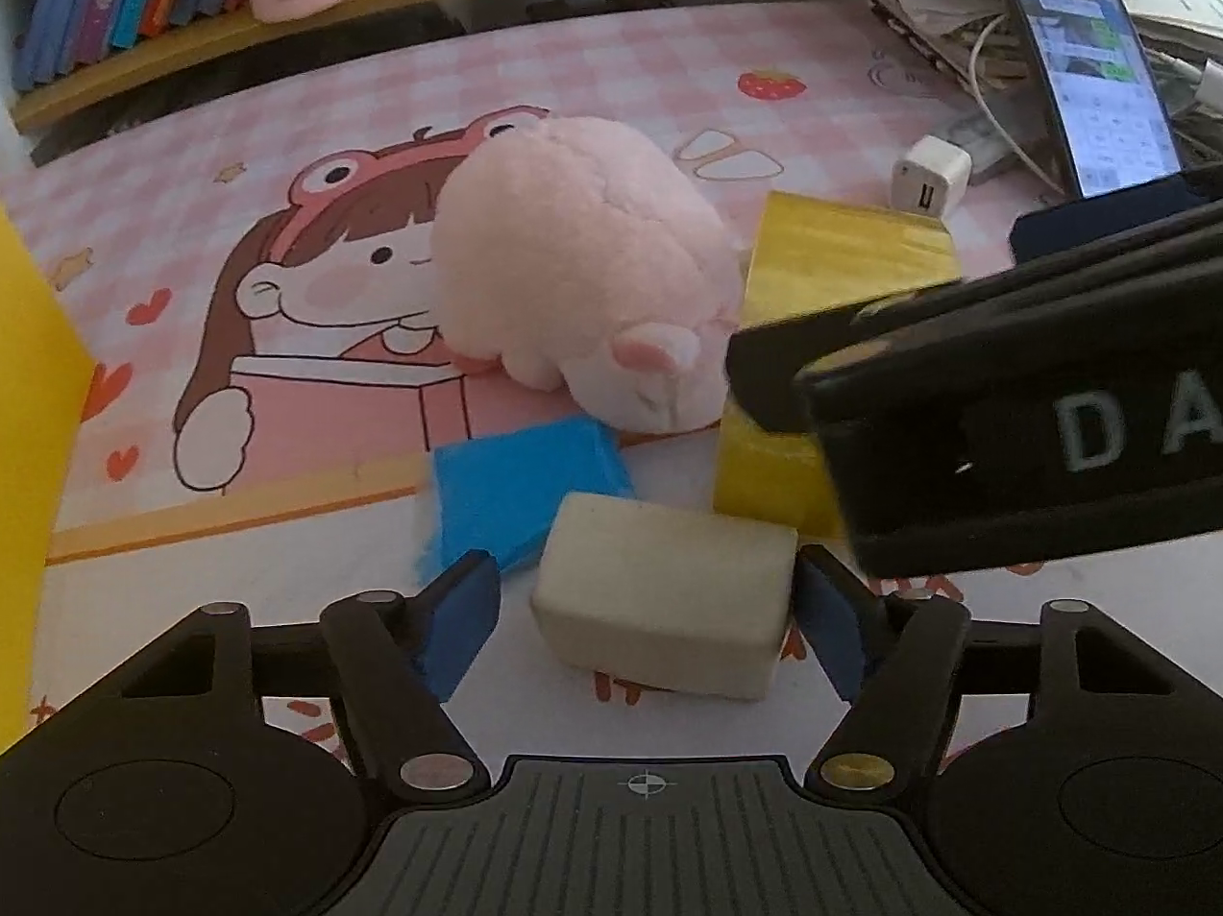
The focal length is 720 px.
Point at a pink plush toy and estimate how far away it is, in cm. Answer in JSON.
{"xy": [570, 292], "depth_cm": 18.0}
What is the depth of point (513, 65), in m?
0.398
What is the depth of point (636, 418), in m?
0.192
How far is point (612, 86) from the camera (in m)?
0.372
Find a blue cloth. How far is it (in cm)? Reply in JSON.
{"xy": [522, 499], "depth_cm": 19.0}
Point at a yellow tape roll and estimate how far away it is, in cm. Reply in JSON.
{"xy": [839, 283], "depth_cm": 13.5}
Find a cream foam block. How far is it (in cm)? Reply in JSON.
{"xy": [663, 606], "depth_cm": 14.0}
